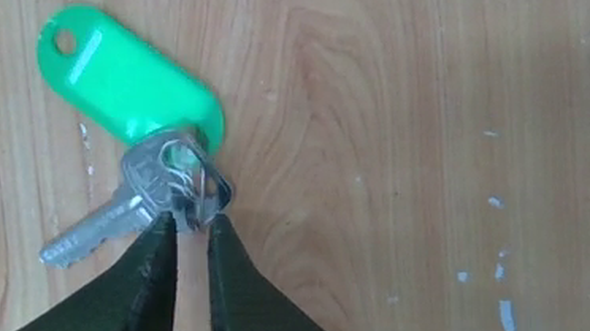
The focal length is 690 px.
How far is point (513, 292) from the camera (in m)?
0.147
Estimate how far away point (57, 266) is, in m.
0.171
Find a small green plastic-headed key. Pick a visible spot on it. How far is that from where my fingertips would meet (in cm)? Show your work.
Where the fingertips would meet: at (191, 228), depth: about 14.9 cm
Small green plastic-headed key: at (105, 70), depth: about 15.4 cm
Forward = object depth - fingertip depth = 15.4 - 14.9 = 0.5 cm
Right of the fingertips: about -2.0 cm
Down from the fingertips: about -3.5 cm
Distance = sqrt(forward^2 + right^2 + down^2) = sqrt(0.5^2 + (-2.0)^2 + (-3.5)^2) = 4.1 cm
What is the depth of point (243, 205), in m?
0.157
